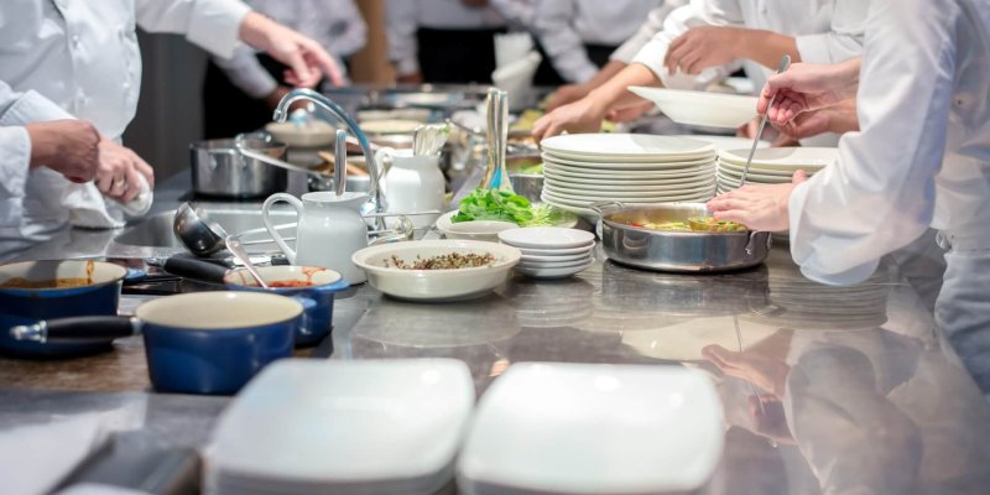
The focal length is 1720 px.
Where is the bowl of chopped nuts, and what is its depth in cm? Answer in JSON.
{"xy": [437, 269], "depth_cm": 222.6}
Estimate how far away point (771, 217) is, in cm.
220.0
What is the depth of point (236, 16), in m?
3.33
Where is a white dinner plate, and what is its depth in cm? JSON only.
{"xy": [625, 147], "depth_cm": 277.9}
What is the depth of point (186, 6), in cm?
330.3
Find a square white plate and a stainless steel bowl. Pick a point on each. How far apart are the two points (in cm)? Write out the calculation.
Square white plate: at (347, 421), depth ≈ 162.8 cm
Stainless steel bowl: at (677, 241), depth ≈ 238.8 cm
Offset in the image plane ≈ 43.0 cm
Depth offset = 238.8 − 162.8 = 76.0 cm
Total distance = √(offset in the image plane² + depth offset²) = √(43.0² + 76.0²) = 87.3 cm
